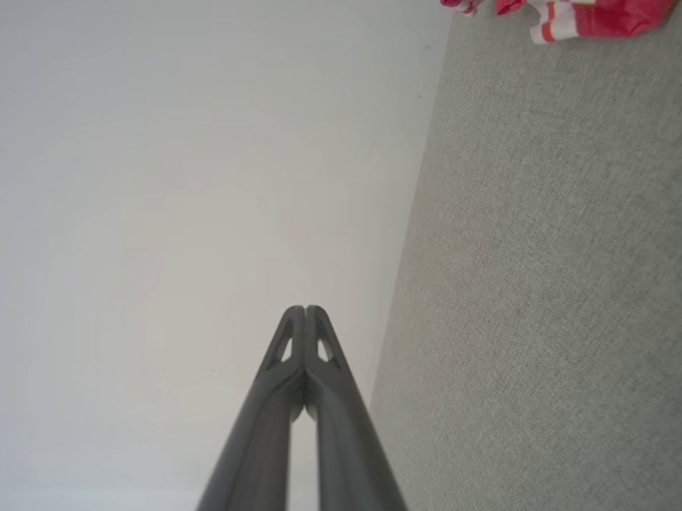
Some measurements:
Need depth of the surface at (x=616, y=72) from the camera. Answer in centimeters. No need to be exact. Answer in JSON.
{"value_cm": 15}
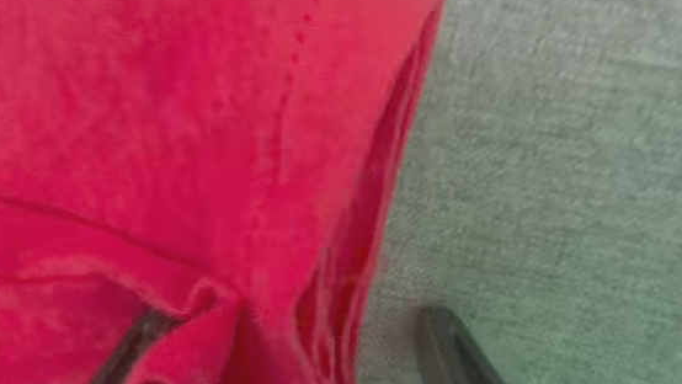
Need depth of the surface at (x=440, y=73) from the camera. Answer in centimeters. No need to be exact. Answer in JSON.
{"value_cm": 9}
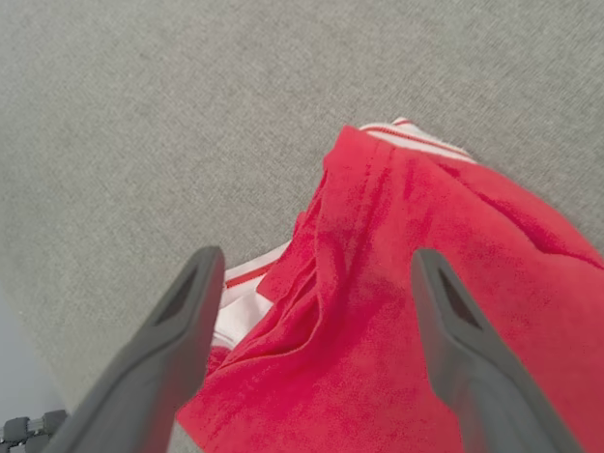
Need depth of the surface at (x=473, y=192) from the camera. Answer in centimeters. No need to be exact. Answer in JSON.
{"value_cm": 14}
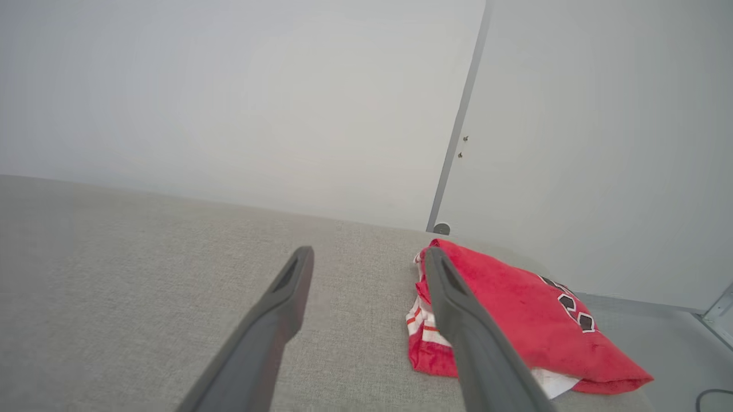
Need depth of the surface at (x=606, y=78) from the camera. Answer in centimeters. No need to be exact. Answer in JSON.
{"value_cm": 58}
